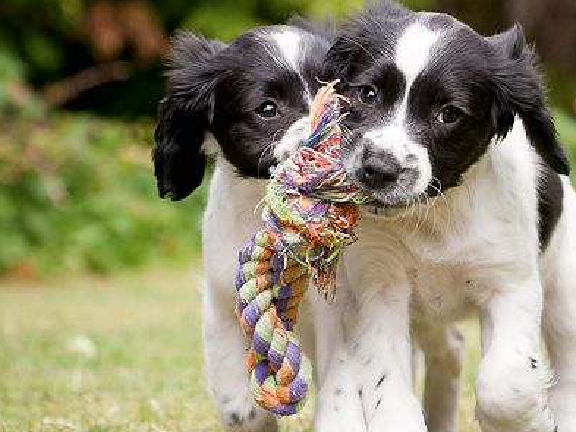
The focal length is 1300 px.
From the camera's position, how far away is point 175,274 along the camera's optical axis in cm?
827

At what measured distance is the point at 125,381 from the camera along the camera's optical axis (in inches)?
185

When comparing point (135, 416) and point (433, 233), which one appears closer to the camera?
point (433, 233)

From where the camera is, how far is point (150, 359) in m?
5.20

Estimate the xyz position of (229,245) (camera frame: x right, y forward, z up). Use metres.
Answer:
(-0.15, 3.28, -0.07)

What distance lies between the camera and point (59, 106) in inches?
383

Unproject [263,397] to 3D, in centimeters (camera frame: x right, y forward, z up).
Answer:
(-5, 288, -40)

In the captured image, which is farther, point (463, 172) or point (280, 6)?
point (280, 6)

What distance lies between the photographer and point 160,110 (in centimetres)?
342

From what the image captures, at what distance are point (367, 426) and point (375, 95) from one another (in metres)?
0.77

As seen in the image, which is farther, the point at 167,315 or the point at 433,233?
the point at 167,315

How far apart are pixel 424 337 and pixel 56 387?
1.55 m

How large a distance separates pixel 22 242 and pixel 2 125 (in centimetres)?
80

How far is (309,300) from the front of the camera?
3.31m

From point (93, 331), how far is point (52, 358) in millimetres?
752

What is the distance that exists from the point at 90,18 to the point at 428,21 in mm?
6395

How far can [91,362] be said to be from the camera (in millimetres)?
5152

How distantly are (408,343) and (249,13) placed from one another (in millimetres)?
6244

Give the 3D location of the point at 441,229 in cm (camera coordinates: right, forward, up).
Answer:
(37, 311, -3)

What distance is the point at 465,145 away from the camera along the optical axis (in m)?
3.03

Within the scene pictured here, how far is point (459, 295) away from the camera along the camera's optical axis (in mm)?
3181

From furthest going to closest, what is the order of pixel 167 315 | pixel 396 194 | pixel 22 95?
pixel 22 95
pixel 167 315
pixel 396 194

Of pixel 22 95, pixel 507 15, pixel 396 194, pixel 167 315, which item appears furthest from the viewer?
pixel 507 15
